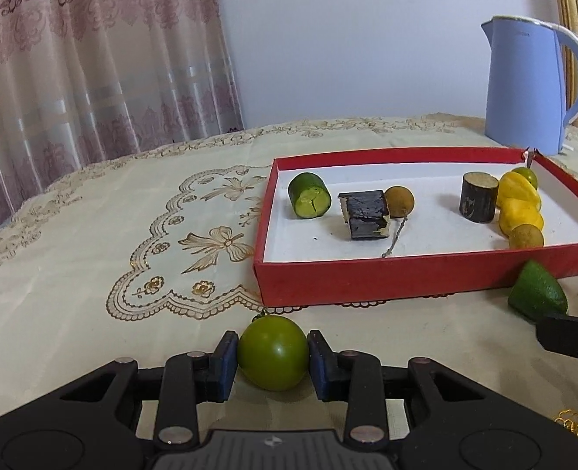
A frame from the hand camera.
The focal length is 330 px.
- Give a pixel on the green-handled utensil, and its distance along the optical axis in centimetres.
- I can't tell, because I don't see any green-handled utensil.
